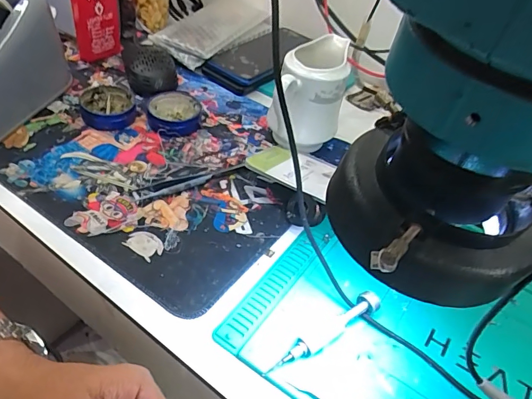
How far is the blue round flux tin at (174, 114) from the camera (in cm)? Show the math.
Edge pixels: (145, 111), (203, 111)
Actual size parallel to the image plane ≈ 6.7 cm
Size in pixels = 203 − 145 = 58 px
Focal length ≈ 420 px
Depth = focal length × actual size / size in pixels = 420 × 6.7 / 58 = 48.5 cm
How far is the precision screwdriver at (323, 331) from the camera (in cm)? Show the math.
Edge pixels: (265, 374), (378, 296)
Actual size parallel to the image plane ≈ 10.4 cm
Size in pixels = √((378 − 265)² + (374 − 296)²) = 137 px
Depth = focal length × actual size / size in pixels = 420 × 10.4 / 137 = 31.9 cm
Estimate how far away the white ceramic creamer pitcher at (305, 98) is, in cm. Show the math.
Edge pixels: (326, 33), (299, 152)
Actual size parallel to the image plane ≈ 13.0 cm
Size in pixels = √((326 − 299)² + (152 − 33)²) = 122 px
Depth = focal length × actual size / size in pixels = 420 × 13.0 / 122 = 44.8 cm
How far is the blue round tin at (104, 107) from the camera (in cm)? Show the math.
Edge pixels: (79, 107), (136, 107)
Actual size parallel to the image plane ≈ 6.5 cm
Size in pixels = 136 − 79 = 57 px
Depth = focal length × actual size / size in pixels = 420 × 6.5 / 57 = 47.9 cm
